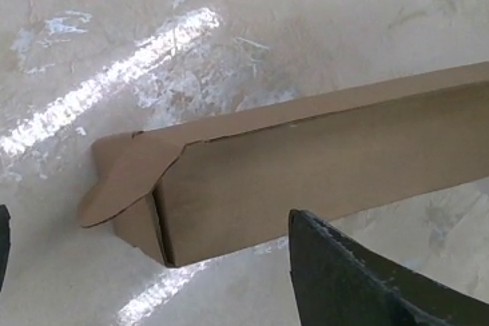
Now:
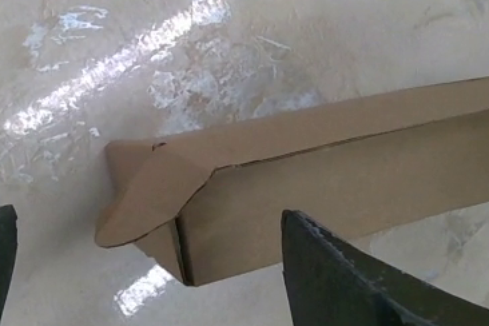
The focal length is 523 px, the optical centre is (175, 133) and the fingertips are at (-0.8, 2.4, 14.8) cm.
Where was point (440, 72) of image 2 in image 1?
[414, 68]
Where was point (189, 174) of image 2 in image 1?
[163, 152]
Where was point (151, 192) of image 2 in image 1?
[128, 172]
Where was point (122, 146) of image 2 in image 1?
[106, 141]
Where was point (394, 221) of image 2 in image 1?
[369, 203]
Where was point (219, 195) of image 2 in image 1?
[198, 178]
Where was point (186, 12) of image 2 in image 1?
[167, 15]
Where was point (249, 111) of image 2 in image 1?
[230, 109]
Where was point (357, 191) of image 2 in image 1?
[331, 174]
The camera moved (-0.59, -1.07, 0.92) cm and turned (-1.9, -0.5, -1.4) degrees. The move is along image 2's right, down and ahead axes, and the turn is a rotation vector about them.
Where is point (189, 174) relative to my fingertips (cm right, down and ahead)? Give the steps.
In image 1: (163, 152)
Lens distortion: small
Without the rotation = (163, 152) rotated by (1.9, 0.5, 1.4) degrees = (167, 134)
Shift in y = 134 - 174 = -40 px
Pixels from centre = 134 - 133 = 1 px
Depth = (focal length * move down - pixels from centre * move ahead) / shift = (523 * (-1.07) - 1 * 0.92) / (-40) = (-559.61 - 0.92) / (-40) = -560.53 / (-40) = 14.0 cm
Right of the camera = (x - centre x) * depth / focal length = (189 - 175) * 14.0 / 523 = 0.4 cm
Down from the camera = (y - centre y) * depth / focal length = (174 - 133) * 14.0 / 523 = 1.1 cm
Offset = (right, down, depth) - fingertips = (0.4, 1.1, 14.0) - (-0.8, 2.4, 14.8) = (1.2, -1.3, -0.8) cm
Would the fingertips close on that exact spot? maybe
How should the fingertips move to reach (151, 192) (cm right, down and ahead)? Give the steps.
In image 1: (128, 172)
Lens distortion: small
Without the rotation = (128, 172) rotated by (1.9, 0.5, 1.4) degrees = (132, 153)
Shift in y = 153 - 192 = -39 px
Pixels from centre = 153 - 133 = 20 px
Depth = (focal length * move down - pixels from centre * move ahead) / shift = (523 * (-1.07) - 20 * 0.92) / (-39) = (-559.61 - 18.4) / (-39) = -578.01 / (-39) = 14.8 cm
Right of the camera = (x - centre x) * depth / focal length = (151 - 175) * 14.8 / 523 = -0.7 cm
Down from the camera = (y - centre y) * depth / focal length = (192 - 133) * 14.8 / 523 = 1.7 cm
Offset = (right, down, depth) - fingertips = (-0.7, 1.7, 14.8) - (-0.8, 2.4, 14.8) = (0.1, -0.7, 0.0) cm
Would the fingertips close on that exact spot? maybe
